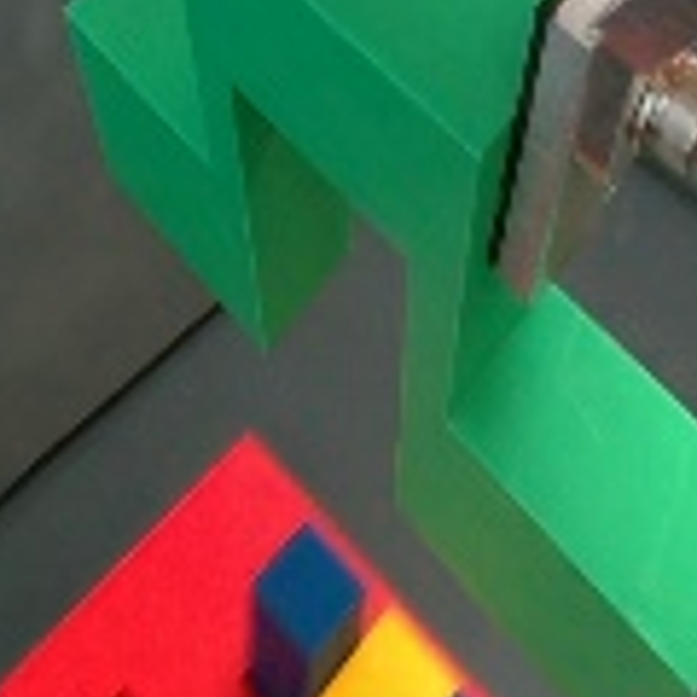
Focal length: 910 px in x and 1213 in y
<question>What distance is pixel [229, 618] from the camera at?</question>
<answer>37.7 cm</answer>
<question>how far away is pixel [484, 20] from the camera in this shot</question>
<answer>12.9 cm</answer>
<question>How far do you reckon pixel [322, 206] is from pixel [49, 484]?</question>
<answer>29.8 cm</answer>
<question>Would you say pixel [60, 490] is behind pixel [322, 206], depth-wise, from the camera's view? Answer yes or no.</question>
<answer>Yes</answer>
